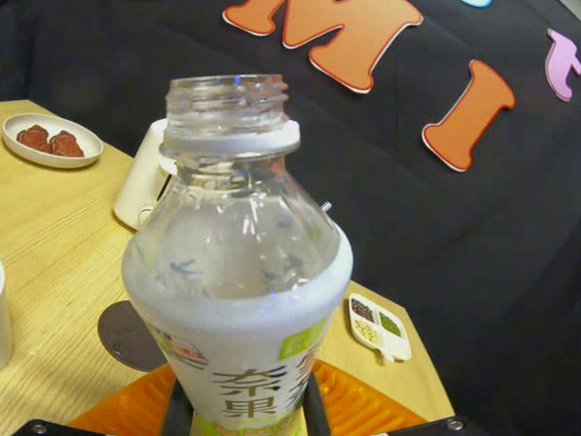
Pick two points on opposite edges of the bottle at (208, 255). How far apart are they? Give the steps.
Physical span ≈ 5.4 cm
Opposite edges: (135, 235), (345, 293)
Apparent span = √((345 - 135)² + (293 - 235)²) = 218 px
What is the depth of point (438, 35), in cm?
48.5
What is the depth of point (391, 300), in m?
0.738
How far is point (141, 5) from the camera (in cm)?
55.8
